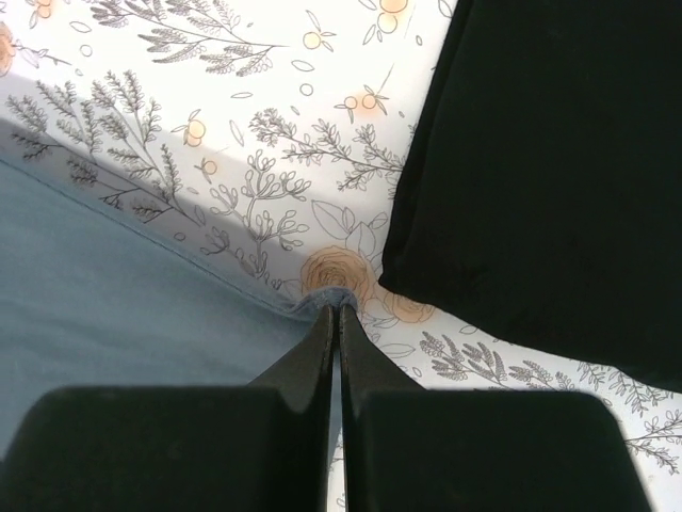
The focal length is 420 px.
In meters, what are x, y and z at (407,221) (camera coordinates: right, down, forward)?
(0.032, -0.019, 0.202)

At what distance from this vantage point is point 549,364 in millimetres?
221

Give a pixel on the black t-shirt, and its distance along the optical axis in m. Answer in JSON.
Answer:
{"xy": [554, 160], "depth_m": 0.191}

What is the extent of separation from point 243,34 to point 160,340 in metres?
0.166

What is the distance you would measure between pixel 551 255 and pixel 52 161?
0.866ft

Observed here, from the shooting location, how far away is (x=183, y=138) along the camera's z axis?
0.715 ft

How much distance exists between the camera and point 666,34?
0.584 ft

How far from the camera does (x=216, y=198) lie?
22.2cm

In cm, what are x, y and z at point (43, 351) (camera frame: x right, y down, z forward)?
(-17.2, 5.2, 23.8)

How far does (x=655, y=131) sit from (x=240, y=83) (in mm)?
196

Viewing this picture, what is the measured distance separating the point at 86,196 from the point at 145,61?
0.257ft

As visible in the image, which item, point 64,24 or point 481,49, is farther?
point 64,24

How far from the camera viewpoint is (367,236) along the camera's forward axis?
218 mm

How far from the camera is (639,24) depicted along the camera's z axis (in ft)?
0.584

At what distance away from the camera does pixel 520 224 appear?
192mm

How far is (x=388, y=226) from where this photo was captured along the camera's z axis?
216 millimetres

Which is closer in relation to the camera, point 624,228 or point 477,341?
point 624,228
